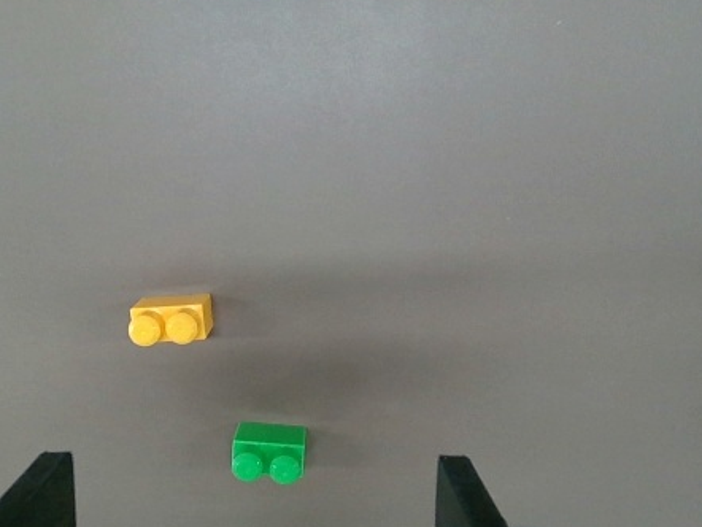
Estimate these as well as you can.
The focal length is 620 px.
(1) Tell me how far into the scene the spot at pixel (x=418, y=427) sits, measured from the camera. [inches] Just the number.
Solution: 23.0
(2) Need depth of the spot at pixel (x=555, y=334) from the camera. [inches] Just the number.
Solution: 22.5
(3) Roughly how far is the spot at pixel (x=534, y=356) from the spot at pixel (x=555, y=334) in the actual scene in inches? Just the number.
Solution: 1.1
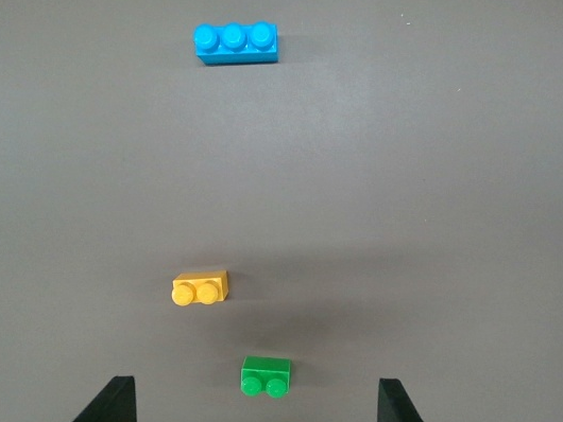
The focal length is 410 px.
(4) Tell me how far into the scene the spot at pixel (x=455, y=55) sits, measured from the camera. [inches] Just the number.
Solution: 20.0
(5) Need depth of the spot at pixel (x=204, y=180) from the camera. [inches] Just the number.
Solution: 21.3
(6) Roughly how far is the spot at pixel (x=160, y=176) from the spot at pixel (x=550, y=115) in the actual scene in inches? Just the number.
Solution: 19.6
